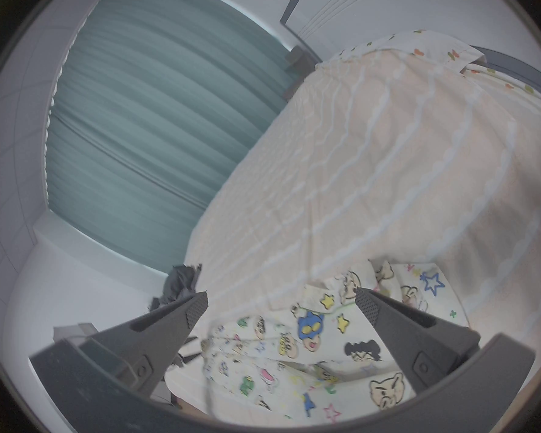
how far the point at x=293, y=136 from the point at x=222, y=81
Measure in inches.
42.1 in
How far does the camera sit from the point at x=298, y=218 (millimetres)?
362 mm
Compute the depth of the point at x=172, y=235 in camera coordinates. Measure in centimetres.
189.8 cm
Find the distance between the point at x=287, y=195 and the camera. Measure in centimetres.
44.4 cm
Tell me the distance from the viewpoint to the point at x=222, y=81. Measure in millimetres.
1049 mm
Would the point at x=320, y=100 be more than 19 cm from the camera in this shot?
yes
